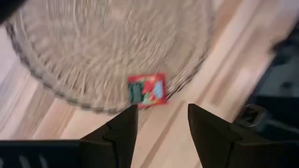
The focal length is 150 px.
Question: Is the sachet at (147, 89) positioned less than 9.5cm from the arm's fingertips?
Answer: No.

